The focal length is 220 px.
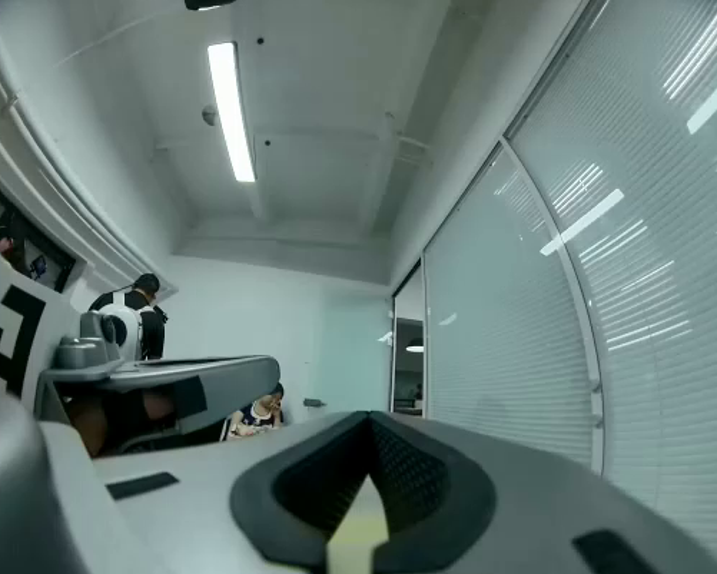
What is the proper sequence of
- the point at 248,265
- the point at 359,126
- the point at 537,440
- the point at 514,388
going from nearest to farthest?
the point at 537,440, the point at 514,388, the point at 359,126, the point at 248,265

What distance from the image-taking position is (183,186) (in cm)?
213.9

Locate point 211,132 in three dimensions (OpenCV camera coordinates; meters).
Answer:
(-1.417, -1.501, 1.655)

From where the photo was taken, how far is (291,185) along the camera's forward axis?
228.0 centimetres

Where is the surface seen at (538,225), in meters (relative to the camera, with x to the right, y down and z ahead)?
(0.616, -0.227, 0.603)

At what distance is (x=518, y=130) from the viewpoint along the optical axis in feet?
2.265

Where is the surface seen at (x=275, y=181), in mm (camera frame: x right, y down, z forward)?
(-914, -1170, 2223)

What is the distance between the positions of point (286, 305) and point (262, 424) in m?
1.158

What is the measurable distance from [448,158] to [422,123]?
0.569 meters

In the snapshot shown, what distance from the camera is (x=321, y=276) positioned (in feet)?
7.814

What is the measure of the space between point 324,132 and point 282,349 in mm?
2065

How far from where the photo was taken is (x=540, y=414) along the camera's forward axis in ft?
1.518

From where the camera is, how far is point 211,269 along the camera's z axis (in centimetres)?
225.5

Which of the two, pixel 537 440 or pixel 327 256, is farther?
pixel 327 256

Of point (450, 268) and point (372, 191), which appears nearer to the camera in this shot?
point (450, 268)

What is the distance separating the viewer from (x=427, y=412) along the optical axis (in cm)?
116.4

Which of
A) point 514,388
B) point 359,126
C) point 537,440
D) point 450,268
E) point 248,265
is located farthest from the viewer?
point 248,265

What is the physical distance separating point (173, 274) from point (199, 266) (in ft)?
1.138

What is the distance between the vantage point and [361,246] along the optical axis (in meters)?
2.650

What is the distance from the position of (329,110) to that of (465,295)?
181.4cm

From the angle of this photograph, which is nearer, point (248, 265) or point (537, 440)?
point (537, 440)

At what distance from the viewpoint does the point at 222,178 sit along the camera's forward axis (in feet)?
6.943

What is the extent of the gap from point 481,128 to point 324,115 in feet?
4.291
